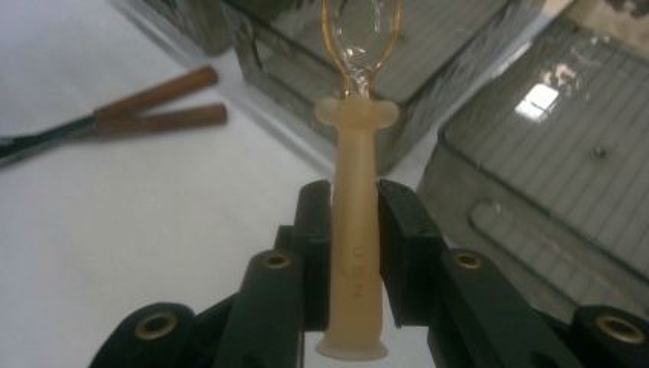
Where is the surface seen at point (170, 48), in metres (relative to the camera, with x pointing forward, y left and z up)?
(0.303, 0.140, 0.126)

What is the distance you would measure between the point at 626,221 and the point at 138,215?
1.065 feet

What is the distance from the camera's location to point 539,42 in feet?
0.673

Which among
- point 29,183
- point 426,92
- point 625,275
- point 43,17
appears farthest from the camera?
point 43,17

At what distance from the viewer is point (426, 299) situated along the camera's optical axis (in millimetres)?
76

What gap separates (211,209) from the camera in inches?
8.93

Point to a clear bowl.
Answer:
[441, 71]

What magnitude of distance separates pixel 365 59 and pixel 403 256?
58mm

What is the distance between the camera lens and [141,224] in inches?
8.75

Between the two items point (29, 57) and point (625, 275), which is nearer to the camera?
point (625, 275)

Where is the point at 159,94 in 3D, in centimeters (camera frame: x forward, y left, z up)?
(26.4, 13.0, 7.3)

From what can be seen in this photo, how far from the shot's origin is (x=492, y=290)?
0.061 metres

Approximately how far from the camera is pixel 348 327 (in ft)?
0.255

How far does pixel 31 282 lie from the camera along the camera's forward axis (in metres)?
0.205

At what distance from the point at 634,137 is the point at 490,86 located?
0.159m

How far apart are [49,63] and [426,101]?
0.328 metres

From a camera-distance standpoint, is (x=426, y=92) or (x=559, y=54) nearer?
(x=426, y=92)

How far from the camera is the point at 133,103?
259 millimetres
